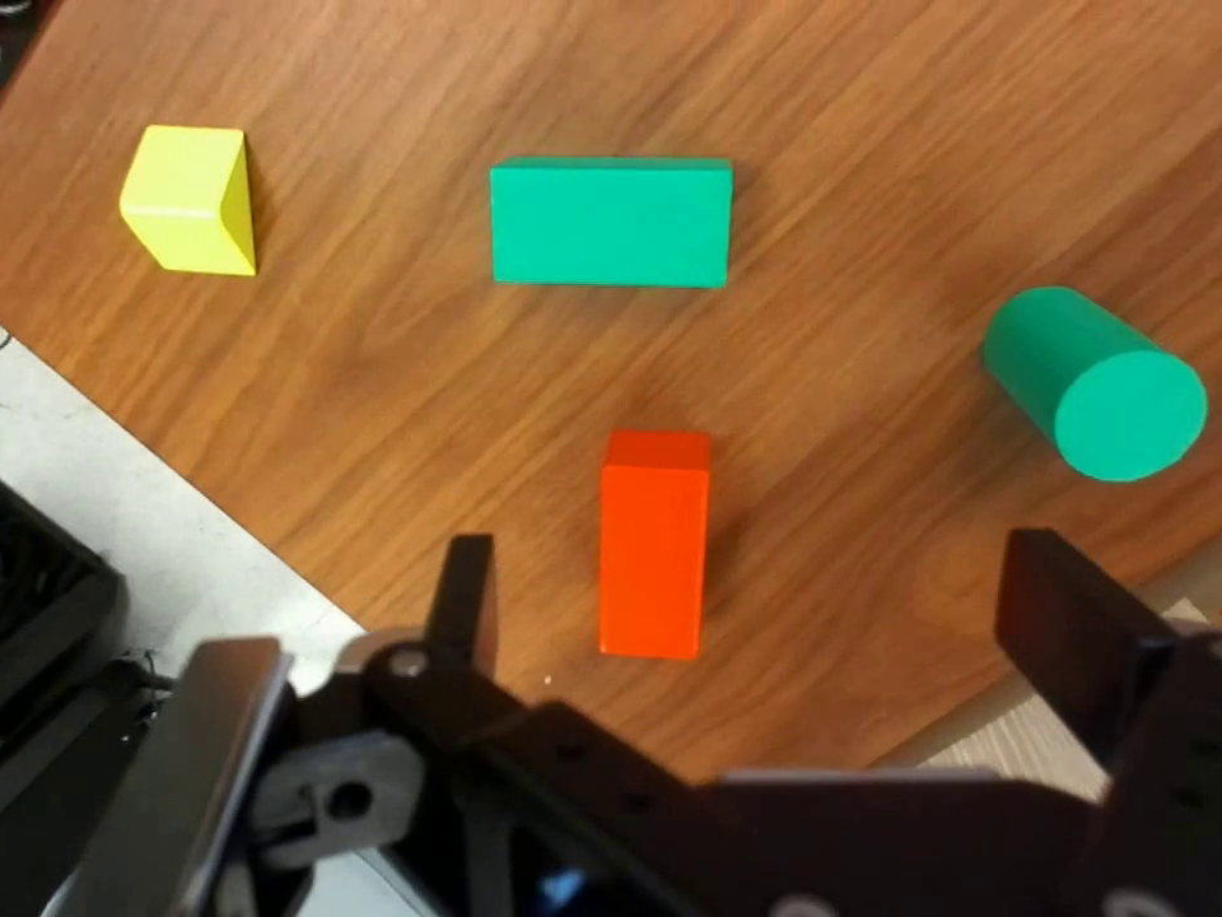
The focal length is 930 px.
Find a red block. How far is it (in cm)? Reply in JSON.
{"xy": [652, 555], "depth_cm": 27.1}
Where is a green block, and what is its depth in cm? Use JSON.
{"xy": [610, 223], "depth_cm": 24.3}
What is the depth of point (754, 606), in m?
0.317
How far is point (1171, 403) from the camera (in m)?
0.201
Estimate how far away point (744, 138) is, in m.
0.259
